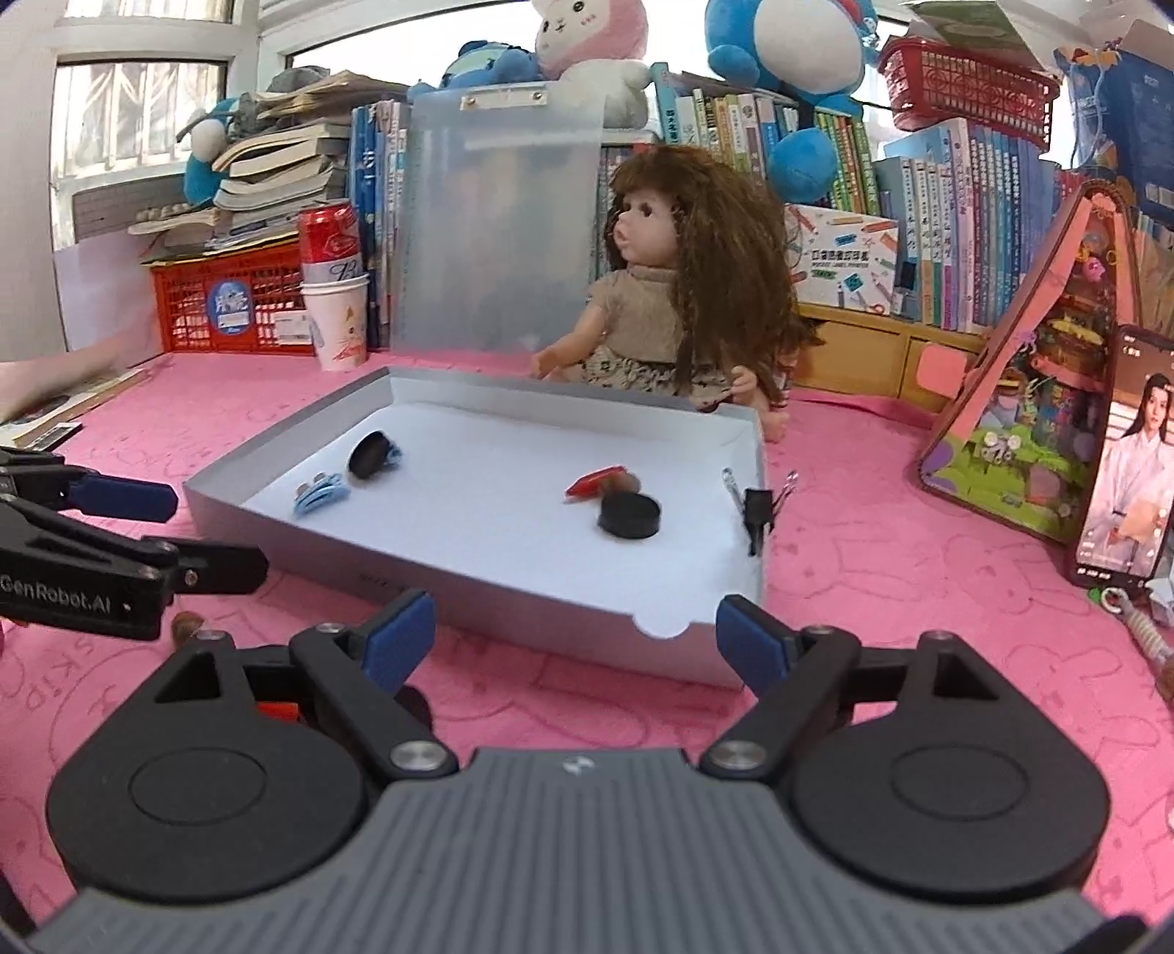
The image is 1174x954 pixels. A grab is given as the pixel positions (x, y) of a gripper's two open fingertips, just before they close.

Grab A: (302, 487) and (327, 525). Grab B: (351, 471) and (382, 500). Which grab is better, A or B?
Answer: A

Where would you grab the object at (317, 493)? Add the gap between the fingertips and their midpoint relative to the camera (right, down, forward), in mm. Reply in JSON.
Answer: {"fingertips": [[291, 519], [351, 484]], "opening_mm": 49, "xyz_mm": [-155, 20, 303]}

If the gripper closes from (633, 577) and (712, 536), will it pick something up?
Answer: No

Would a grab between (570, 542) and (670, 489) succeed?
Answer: Yes

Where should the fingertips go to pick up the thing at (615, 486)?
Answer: [[559, 536], [667, 487]]

